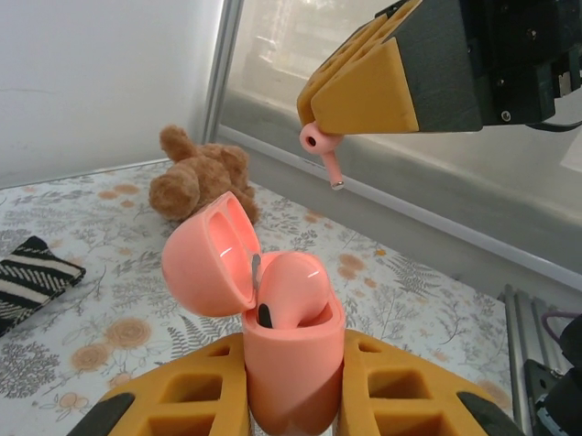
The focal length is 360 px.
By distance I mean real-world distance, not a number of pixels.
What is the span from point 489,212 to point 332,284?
395mm

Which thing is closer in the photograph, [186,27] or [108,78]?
[108,78]

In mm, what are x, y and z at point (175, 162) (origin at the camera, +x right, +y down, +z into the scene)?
(-188, -90, 586)

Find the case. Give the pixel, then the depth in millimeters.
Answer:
(291, 346), 64 millimeters

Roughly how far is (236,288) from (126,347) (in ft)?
1.059

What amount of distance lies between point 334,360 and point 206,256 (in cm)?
3.1

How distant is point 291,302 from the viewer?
0.070 metres

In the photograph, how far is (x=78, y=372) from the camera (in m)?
0.300

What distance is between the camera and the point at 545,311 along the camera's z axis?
634mm

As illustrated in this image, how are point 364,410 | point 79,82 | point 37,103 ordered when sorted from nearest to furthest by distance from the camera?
1. point 364,410
2. point 37,103
3. point 79,82

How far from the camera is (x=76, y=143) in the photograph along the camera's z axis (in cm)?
64.1

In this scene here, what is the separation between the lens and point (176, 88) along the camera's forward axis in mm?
788

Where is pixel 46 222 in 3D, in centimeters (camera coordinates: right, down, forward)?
(-32.3, 0.6, 46.8)

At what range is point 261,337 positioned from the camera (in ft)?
0.214

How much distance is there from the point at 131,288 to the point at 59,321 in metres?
0.079

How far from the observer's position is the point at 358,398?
0.200ft

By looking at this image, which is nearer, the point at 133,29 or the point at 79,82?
the point at 79,82

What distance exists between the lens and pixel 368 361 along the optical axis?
0.237 ft
